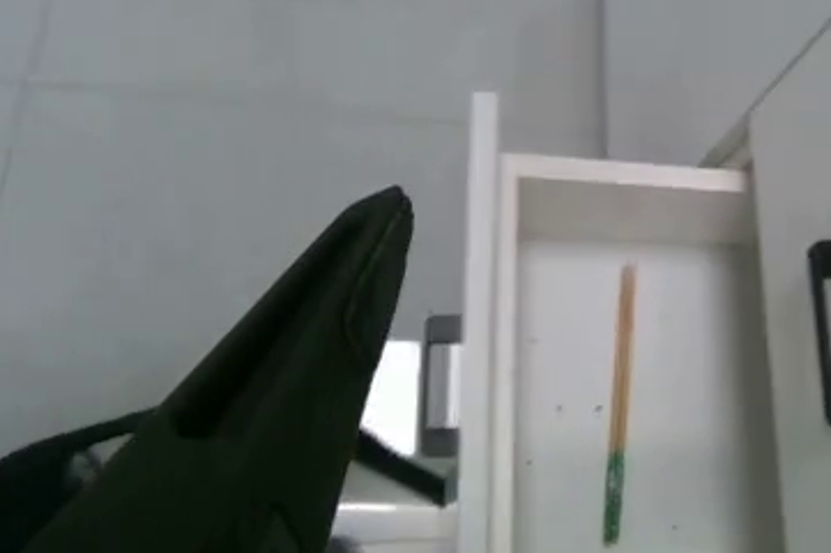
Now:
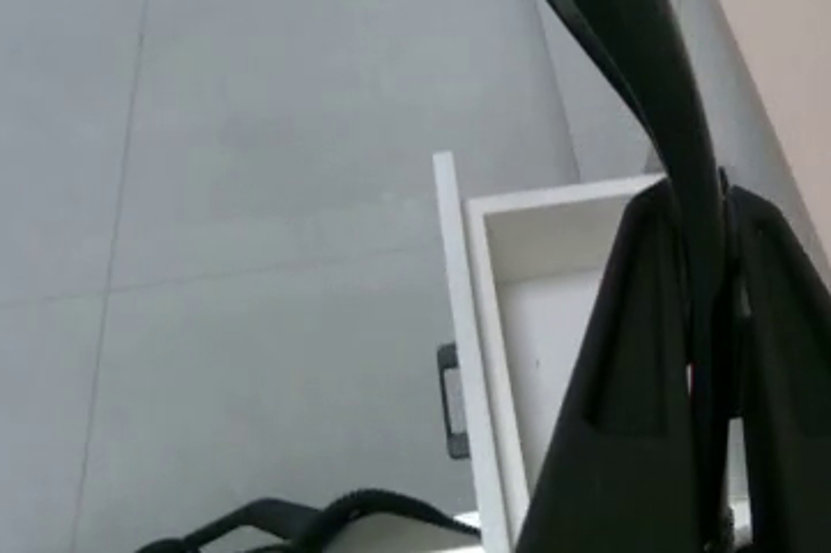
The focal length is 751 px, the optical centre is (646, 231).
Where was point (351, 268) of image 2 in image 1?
[323, 125]
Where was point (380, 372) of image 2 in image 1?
hidden
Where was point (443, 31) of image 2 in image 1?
out of view
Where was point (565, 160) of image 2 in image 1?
[589, 58]
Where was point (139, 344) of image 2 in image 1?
[59, 157]
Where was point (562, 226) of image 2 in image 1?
[606, 202]
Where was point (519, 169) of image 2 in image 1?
[535, 56]
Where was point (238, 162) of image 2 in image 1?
out of view
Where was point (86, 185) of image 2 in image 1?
out of view
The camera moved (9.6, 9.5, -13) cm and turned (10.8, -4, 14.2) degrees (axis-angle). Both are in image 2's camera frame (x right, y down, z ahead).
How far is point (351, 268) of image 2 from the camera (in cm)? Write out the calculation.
Same point in image 1: (323, 125)
Lens distortion: small
With the camera's turn undone = (323, 125) rotated by (-10.8, 4, -14.2) degrees = (384, 341)
Parallax in y = 341 - 268 = 73 px
Pixels from centre = 341 - 231 = 110 px
Depth = (focal length · move down - pixels from centre · move ahead) / parallax = (751 · 9.5 - 110 · (-13)) / 73 = (7134.5 - (-1430)) / 73 = 8564.5 / 73 = 117.3 cm
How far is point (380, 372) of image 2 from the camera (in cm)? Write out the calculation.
Same point in image 1: hidden, so can't triangulate
Depth by eye ≈ 109.3 cm
